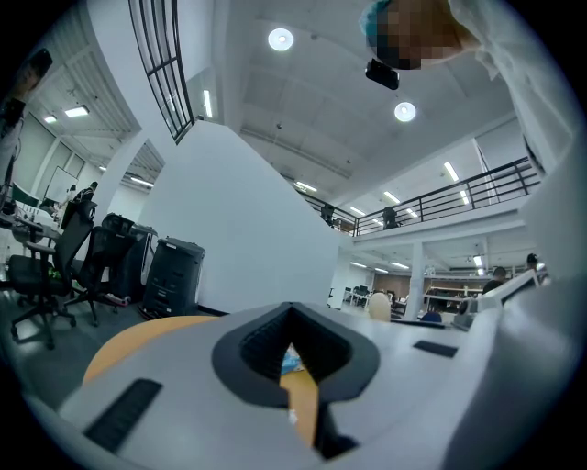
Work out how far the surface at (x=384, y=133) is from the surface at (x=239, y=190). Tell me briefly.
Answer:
About 16.3 feet apart.
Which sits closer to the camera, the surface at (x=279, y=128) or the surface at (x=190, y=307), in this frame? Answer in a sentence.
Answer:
The surface at (x=190, y=307) is in front.
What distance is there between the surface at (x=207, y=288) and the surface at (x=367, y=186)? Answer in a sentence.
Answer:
It comes to 18.9 feet.
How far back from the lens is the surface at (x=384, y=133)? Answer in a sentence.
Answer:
The depth is 11.6 feet.
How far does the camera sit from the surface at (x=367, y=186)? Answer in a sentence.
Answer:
That's 15.8 feet.
